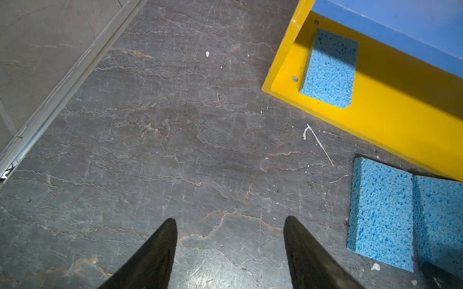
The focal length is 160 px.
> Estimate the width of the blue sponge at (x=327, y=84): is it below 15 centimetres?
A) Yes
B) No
A
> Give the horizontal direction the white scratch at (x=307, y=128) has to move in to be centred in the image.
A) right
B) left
B
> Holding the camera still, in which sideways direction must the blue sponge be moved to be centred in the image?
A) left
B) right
A
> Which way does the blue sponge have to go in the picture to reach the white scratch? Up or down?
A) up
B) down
B
